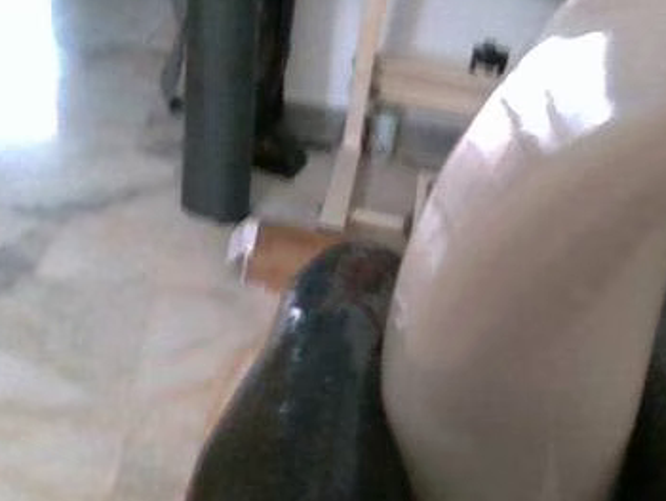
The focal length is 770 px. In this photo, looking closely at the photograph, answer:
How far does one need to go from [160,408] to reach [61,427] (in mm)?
122

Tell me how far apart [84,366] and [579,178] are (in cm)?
107.1

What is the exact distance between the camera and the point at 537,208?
3.18 inches

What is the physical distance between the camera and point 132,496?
0.92 m

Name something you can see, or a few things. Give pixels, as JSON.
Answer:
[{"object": "white handle", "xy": [577, 250]}]

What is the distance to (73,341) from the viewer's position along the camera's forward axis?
3.633ft

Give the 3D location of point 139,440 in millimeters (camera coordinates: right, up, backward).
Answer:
(-242, -240, -979)

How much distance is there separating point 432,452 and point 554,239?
1.15 inches

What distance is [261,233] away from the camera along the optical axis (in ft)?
4.07

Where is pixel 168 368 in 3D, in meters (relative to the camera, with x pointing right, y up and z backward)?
(-0.229, -0.166, -1.090)

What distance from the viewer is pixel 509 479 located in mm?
61

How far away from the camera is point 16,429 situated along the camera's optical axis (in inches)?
38.18

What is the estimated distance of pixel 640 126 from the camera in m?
0.07

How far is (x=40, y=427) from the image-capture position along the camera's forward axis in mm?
976
